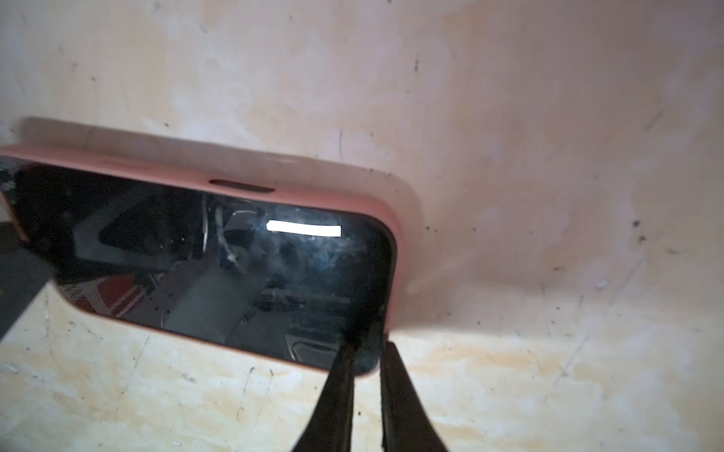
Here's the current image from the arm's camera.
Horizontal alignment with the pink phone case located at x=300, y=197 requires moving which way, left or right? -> The lateral correction needed for the pink phone case located at x=300, y=197 is to the left.
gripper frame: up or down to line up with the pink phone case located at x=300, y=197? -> To aim directly at the pink phone case located at x=300, y=197, the end effector must shift, in its own frame, up.
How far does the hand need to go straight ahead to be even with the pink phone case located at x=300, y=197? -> The fingertips would come level with the pink phone case located at x=300, y=197 after a forward move of 1.3 centimeters.
